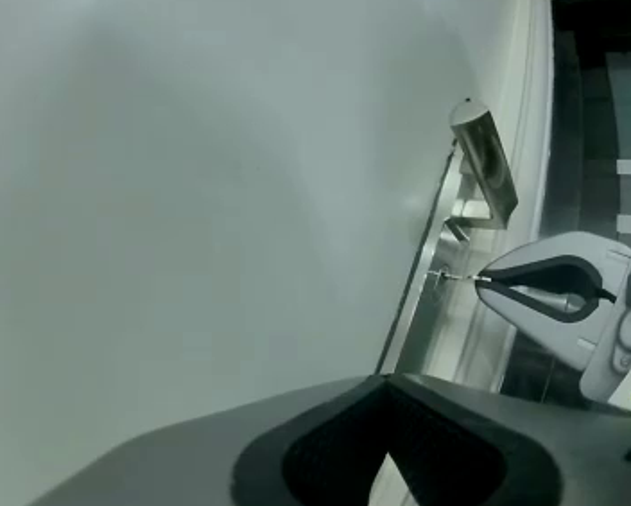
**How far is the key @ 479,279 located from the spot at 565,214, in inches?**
18.2

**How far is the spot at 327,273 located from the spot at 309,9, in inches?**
5.9

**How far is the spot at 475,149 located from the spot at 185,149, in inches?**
6.1

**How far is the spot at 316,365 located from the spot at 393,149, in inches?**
6.0

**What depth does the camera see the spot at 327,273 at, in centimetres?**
15.7

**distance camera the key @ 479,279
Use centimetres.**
18.2

